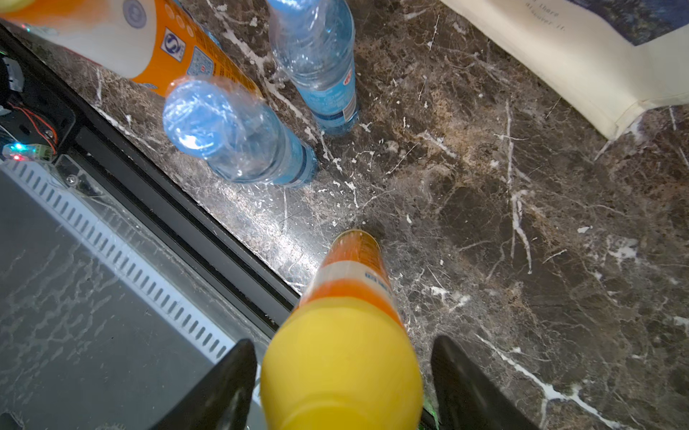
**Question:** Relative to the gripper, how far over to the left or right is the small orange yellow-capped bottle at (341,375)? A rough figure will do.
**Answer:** 1 millimeter left.

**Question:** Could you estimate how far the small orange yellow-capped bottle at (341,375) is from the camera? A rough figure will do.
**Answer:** 65 millimeters.

